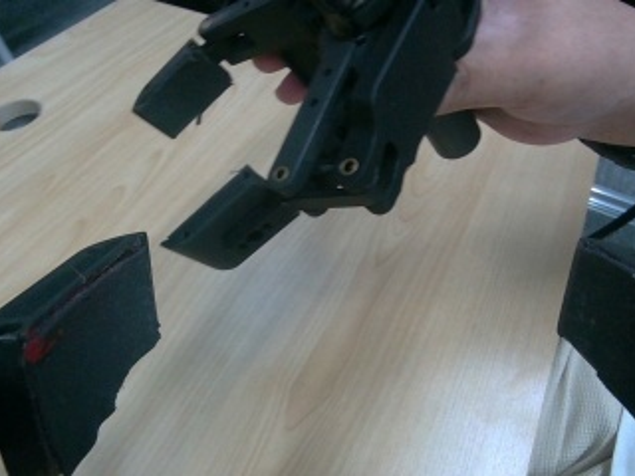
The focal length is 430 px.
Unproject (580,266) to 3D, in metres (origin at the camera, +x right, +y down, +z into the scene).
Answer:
(0.053, 0.006, 0.086)

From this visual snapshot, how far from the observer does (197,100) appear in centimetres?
19.4

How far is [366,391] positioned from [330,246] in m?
0.11

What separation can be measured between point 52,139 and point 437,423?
0.41 meters

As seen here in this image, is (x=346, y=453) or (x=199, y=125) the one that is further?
(x=199, y=125)

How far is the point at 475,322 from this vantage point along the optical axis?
28.7 centimetres

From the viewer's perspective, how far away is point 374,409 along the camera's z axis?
254 mm

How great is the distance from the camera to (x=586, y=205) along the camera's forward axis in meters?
0.35

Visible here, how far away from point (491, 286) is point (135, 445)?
9.78 inches

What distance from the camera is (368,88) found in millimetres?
118

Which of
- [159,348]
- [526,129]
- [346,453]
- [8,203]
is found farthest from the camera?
[8,203]

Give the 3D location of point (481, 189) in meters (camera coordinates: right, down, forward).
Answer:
(0.137, -0.041, 0.360)

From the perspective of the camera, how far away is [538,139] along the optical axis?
0.20 meters

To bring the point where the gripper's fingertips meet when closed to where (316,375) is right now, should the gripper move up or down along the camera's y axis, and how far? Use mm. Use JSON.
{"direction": "down", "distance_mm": 78}

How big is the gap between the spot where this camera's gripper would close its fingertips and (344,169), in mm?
27

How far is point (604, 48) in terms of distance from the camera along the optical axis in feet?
0.49

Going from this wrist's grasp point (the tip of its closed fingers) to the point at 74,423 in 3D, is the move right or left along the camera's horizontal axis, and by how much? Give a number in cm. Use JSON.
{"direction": "left", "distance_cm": 4.7}

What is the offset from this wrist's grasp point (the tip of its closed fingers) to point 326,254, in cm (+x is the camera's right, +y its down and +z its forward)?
(-0.3, 0.5, 20.7)

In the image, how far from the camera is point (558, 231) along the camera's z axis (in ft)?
1.09

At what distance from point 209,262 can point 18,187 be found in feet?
1.05

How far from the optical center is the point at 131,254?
3.18 inches

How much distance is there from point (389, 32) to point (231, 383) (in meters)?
0.22

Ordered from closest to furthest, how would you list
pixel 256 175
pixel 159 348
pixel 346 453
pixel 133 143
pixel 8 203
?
pixel 256 175
pixel 346 453
pixel 159 348
pixel 8 203
pixel 133 143

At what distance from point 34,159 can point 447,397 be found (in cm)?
39.4

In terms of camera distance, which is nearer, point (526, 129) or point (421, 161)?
point (526, 129)

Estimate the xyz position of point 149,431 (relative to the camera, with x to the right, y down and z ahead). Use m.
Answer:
(-0.097, 0.112, 0.247)

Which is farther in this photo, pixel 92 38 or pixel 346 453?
pixel 92 38
